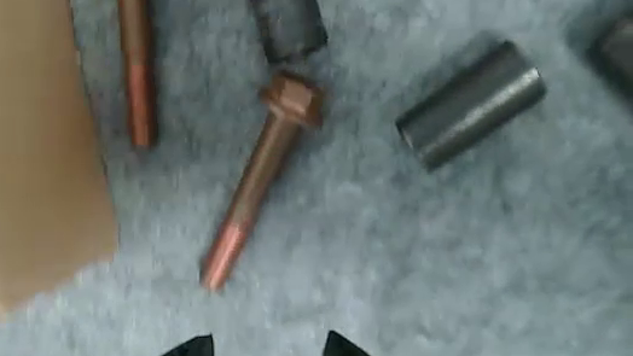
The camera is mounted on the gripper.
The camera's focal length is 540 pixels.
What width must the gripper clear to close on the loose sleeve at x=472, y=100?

0.018 m

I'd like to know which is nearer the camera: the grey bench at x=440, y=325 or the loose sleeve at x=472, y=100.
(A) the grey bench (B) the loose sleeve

B

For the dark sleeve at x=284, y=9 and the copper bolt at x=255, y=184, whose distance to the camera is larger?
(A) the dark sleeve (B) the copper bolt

B

